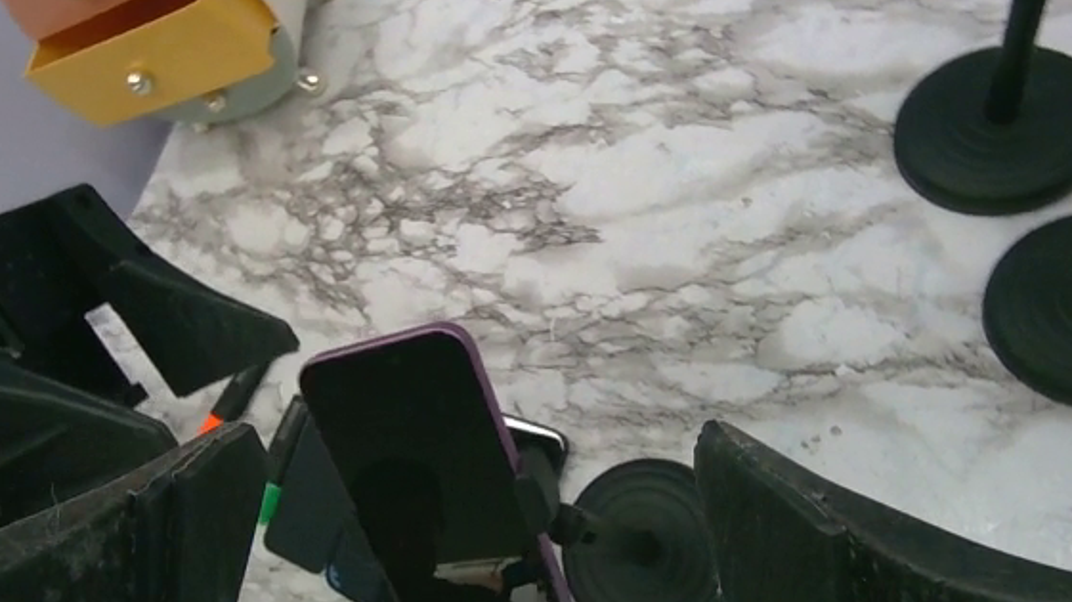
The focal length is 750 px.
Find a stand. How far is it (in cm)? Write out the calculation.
Position in the image: (1048, 287)
Opposite edges: (1047, 226), (1047, 396)
Apparent span = 396 - 226 = 170 px
Physical span ≈ 9.6 cm
Distance from the camera = focal length * physical span / apparent span = 750 * 9.6 / 170 = 42.4 cm
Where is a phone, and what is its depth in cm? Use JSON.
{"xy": [404, 409], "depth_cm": 27.2}
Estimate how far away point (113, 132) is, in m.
0.837
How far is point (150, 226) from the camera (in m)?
0.794
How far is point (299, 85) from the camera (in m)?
0.745
